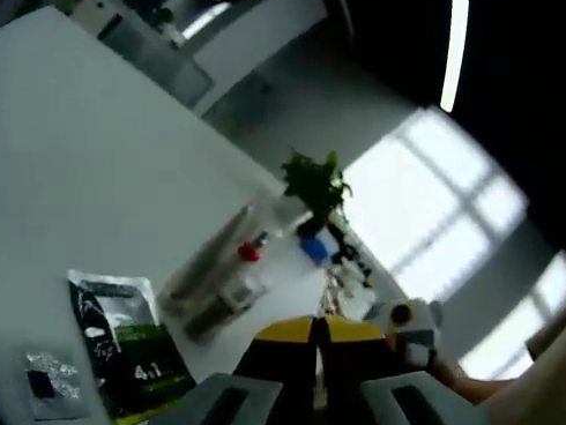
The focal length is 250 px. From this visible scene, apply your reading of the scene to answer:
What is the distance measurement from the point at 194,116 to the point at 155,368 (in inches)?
43.75

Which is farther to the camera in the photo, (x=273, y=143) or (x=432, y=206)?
(x=273, y=143)

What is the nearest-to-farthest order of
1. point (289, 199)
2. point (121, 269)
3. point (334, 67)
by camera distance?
point (121, 269)
point (289, 199)
point (334, 67)

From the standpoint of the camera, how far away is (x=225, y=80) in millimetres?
2455

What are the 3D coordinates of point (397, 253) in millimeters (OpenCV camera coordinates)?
(1088, 396, 2134)

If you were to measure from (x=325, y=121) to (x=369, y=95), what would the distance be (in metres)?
0.638

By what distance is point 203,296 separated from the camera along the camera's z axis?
0.941 ft

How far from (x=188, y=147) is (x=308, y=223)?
665mm

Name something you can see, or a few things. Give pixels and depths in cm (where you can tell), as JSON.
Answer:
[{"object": "green potted plant", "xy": [318, 187], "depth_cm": 107.8}, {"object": "small silvery packet", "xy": [51, 379]}, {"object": "white desk", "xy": [57, 171]}, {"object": "green band", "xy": [126, 349]}, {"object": "bright window", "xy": [438, 210]}]

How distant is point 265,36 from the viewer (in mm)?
2186

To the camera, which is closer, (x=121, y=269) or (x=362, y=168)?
(x=121, y=269)

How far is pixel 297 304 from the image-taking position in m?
0.590

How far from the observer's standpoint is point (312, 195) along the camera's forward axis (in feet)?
3.467

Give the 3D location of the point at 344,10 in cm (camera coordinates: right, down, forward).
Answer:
(62.5, -232.5, 204.4)

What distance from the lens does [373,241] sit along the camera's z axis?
88.73 inches

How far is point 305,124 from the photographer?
2.766m

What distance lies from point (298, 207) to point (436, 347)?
0.905 m

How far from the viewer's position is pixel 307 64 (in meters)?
2.934
